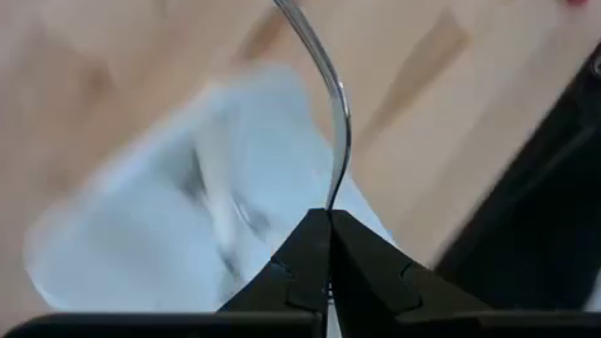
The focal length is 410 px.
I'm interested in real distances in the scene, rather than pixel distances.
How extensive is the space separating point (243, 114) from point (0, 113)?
0.13 m

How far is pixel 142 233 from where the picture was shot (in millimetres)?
252

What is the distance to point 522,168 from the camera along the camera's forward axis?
342 millimetres

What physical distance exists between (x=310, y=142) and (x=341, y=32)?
0.07 m

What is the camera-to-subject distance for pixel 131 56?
0.22 m

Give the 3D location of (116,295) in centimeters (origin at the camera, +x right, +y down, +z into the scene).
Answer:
(-11.6, 7.9, 25.8)

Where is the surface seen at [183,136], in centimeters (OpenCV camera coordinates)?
(-7.0, -1.9, 24.5)

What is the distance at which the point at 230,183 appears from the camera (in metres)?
0.26

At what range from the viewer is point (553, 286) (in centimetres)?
39.6

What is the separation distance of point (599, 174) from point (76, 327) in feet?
1.46

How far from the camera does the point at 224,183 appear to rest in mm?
261

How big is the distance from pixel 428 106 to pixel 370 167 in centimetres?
6.1

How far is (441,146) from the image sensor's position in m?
0.31

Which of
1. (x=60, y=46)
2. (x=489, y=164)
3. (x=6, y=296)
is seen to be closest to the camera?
(x=60, y=46)

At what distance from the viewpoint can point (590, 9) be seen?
32.1 centimetres

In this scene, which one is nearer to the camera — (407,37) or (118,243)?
(118,243)

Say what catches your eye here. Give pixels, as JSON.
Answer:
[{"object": "fork", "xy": [328, 75]}]

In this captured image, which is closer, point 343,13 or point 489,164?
point 343,13
